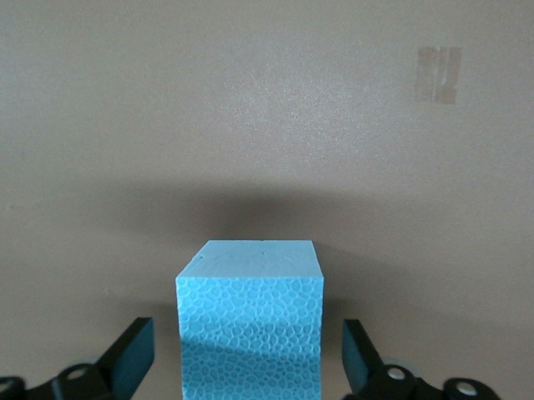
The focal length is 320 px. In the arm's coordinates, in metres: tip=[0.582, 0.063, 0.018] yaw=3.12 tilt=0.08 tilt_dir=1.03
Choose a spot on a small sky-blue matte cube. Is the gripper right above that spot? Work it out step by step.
Small sky-blue matte cube: pixel (250, 321)
Spot straight below the gripper: (249, 325)
Error right in the image: about 0.005 m
Error up in the image: about 0.023 m
Image right, in the arm's axes = (cos(yaw), sin(yaw)) = (cos(3.12), sin(3.12)) = (-1.000, 0.022)
Image up, in the arm's axes = (-sin(yaw), cos(yaw)) = (-0.022, -1.000)
Move = error right * image right + error up * image up = 0.005 * (-1.000, 0.022) + 0.023 * (-0.022, -1.000) = (-0.006, -0.023) m
New position = tip + move = (0.582, 0.063) + (-0.006, -0.023) = (0.576, 0.040) m
Length of the move = sqrt((-0.006)^2 + (-0.023)^2) = 0.024 m
Lined up (within 0.02 m)? 0.024 >= 0.02, so no
